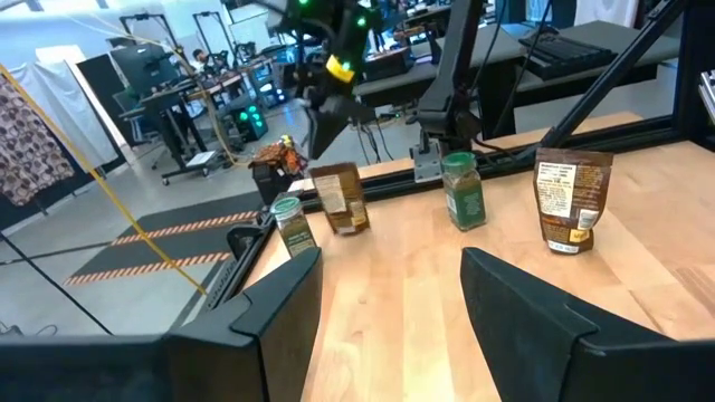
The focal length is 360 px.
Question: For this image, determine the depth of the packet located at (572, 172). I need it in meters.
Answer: That's 0.405 m.

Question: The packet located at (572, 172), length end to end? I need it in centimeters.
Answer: Estimated 12.0 cm.

